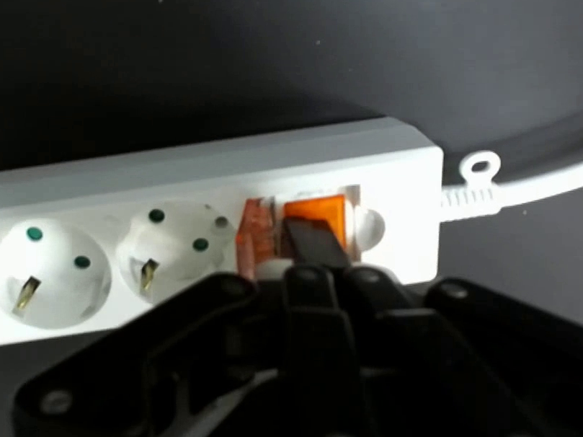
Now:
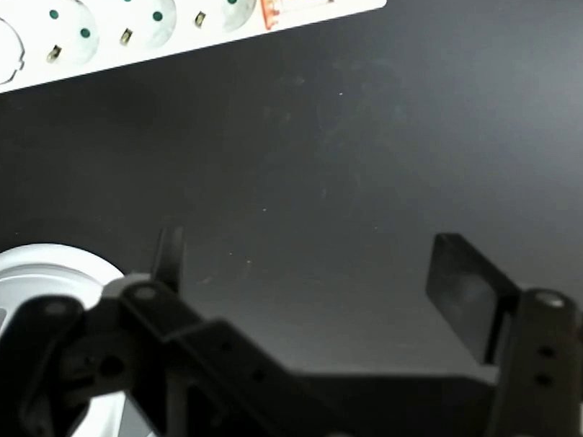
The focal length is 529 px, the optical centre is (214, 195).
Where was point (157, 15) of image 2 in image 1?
[81, 260]
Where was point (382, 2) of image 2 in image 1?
[433, 271]
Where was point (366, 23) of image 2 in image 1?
hidden
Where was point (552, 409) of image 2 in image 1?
on the gripper
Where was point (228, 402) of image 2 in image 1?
on the gripper
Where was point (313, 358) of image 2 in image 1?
out of view
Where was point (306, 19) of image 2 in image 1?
hidden
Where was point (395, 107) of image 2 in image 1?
hidden
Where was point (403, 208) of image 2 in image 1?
out of view
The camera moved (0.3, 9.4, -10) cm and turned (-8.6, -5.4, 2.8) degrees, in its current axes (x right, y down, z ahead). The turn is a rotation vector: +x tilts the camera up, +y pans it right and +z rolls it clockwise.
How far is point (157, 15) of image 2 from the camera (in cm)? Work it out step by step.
Same point in image 1: (81, 260)
Lens distortion: small
Without the rotation = (81, 260) rotated by (8.6, 5.4, -2.8) degrees = (135, 185)
Parallax in y = 185 - 15 = 170 px
Pixels from centre = 185 - 195 = -10 px
Depth = (focal length · move down - pixels from centre · move ahead) / parallax = (529 · 9.4 - (-10) · (-10)) / 170 = (4972.6 - 100) / 170 = 4872.6 / 170 = 28.7 cm
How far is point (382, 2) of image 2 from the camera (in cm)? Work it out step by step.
Same point in image 1: (433, 271)
Lens distortion: small
Without the rotation = (433, 271) rotated by (8.6, 5.4, -2.8) degrees = (493, 180)
Parallax in y = 180 - 2 = 178 px
Pixels from centre = 180 - 195 = -15 px
Depth = (focal length · move down - pixels from centre · move ahead) / parallax = (529 · 9.4 - (-15) · (-10)) / 178 = (4972.6 - 150) / 178 = 4822.6 / 178 = 27.1 cm
